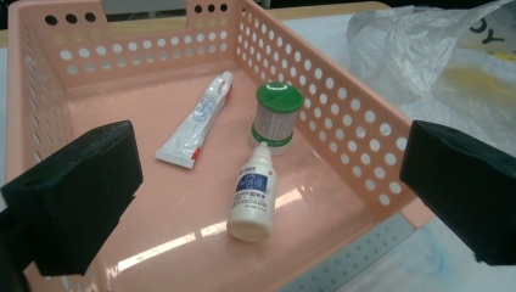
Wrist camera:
Q1. How far should the jaws open to grab the white dropper bottle seen at (251, 214)? Tell me briefly.
A1. That'd be about 2.6 cm.

Q2. Find which of the small tube seen at (178, 152) and the basket seen at (94, 77) lies farther from the camera. Tell me briefly.
A2. That would be the basket.

Q3. Checking: how far is the white dropper bottle seen at (251, 214) from my camera right now? Tell me briefly.
A3. Close to 16.9 cm.

Q4. If I drew a straight line from the white dropper bottle seen at (251, 214) to the small tube seen at (178, 152), how long would it be? Tell me briefly.
A4. Close to 9.0 cm.

